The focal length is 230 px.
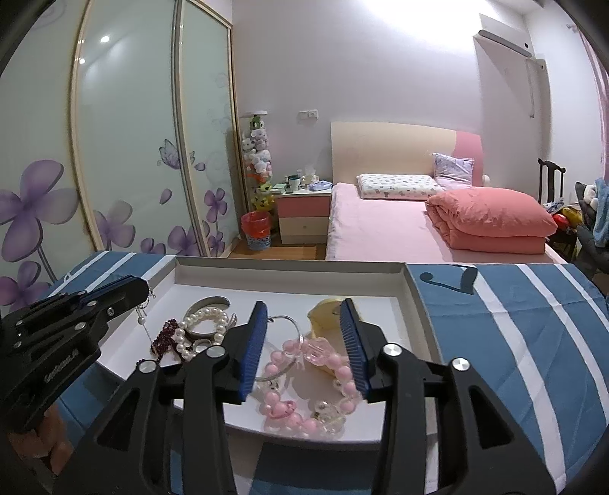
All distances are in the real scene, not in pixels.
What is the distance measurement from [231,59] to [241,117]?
660 mm

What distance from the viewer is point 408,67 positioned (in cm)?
150.1

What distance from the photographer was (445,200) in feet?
3.43

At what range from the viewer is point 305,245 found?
2033mm

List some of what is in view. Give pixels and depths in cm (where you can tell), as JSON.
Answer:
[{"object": "white pearl bracelet", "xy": [206, 324]}, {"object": "shallow white cardboard tray", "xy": [413, 301], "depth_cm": 22.5}, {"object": "pale yellow plastic cuff", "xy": [324, 316], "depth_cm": 21.5}, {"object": "dark red bead string", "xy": [164, 335]}]

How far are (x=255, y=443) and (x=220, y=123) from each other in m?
2.10

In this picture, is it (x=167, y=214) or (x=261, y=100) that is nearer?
(x=167, y=214)

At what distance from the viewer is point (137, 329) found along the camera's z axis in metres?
0.22

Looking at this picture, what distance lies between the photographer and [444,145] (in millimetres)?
1701

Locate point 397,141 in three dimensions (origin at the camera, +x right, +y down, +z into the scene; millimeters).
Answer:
(821, -924, 1792)

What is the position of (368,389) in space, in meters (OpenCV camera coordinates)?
(0.021, 0.046, 0.064)

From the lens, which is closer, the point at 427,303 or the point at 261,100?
the point at 427,303

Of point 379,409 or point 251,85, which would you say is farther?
point 251,85

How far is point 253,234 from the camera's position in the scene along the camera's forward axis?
1937 mm

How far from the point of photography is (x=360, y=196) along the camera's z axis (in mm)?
1673

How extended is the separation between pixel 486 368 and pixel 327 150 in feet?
6.87

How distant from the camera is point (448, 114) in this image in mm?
1616

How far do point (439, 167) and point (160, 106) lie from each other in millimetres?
2161
